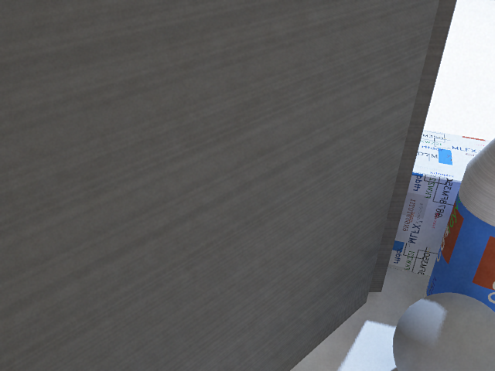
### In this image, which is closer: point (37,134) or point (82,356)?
point (37,134)

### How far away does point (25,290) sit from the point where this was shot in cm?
12.9

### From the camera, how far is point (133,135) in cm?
13.3

